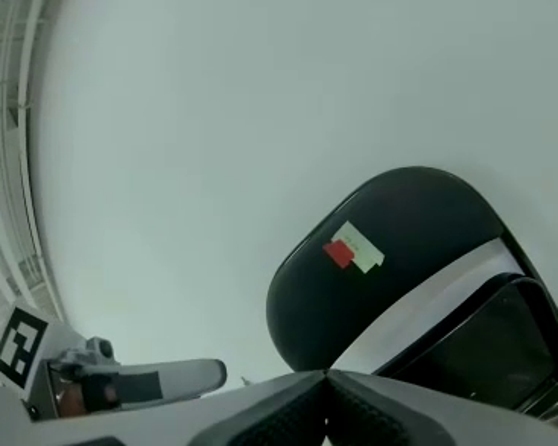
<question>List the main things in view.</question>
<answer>chair, stickers, gripper, black-and-white marker, pale wall</answer>
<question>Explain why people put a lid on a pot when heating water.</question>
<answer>A lid traps heat and steam, so the water boils sooner.</answer>
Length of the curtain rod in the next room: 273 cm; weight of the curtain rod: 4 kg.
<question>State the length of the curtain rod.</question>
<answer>273 cm</answer>
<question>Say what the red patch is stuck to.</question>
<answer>the black chair backrest</answer>
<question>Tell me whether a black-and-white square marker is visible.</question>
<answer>yes, at the left edge</answer>
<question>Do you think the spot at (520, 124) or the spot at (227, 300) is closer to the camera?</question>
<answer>It looks like the spot at (520, 124) is nearer.</answer>
